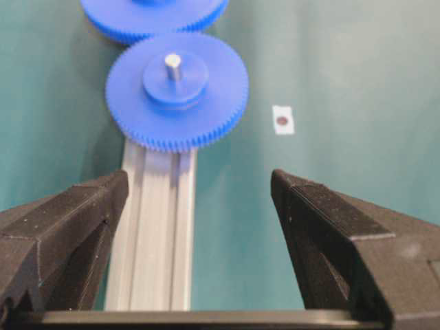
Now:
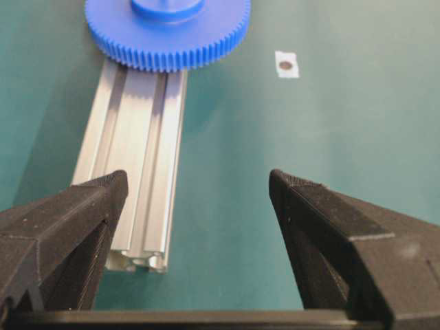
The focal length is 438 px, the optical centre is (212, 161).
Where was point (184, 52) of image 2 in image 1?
[192, 138]
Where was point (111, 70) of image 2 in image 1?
[132, 147]
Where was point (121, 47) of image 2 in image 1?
[140, 136]
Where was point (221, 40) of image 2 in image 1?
[223, 124]
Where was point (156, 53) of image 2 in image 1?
[169, 140]
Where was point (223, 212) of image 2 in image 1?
[231, 268]
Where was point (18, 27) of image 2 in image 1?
[48, 92]
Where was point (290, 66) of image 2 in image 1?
[286, 121]
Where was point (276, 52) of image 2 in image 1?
[274, 107]
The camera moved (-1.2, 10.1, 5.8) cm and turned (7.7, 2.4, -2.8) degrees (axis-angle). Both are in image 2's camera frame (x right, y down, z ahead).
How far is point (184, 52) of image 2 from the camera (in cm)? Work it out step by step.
Match in image 1: (192, 138)
Lens distortion: small
With the camera's turn undone = (192, 138) rotated by (-7.7, -2.4, 2.8) degrees = (173, 196)
Disparity in y = 196 - 52 = 144 px
Pixels from centre = 196 - 161 = 35 px
Depth = (focal length * move down - pixels from centre * move ahead) / disparity = (438 * 10.1 - 35 * 5.8) / 144 = (4423.8 - 203) / 144 = 4220.8 / 144 = 29.3 cm
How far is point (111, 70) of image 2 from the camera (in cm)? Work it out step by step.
Match in image 1: (132, 147)
Lens distortion: small
With the camera's turn undone = (132, 147) rotated by (-7.7, -2.4, 2.8) degrees = (112, 202)
Disparity in y = 202 - 70 = 132 px
Pixels from centre = 202 - 161 = 41 px
Depth = (focal length * move down - pixels from centre * move ahead) / disparity = (438 * 10.1 - 41 * 5.8) / 132 = (4423.8 - 237.8) / 132 = 4186 / 132 = 31.7 cm
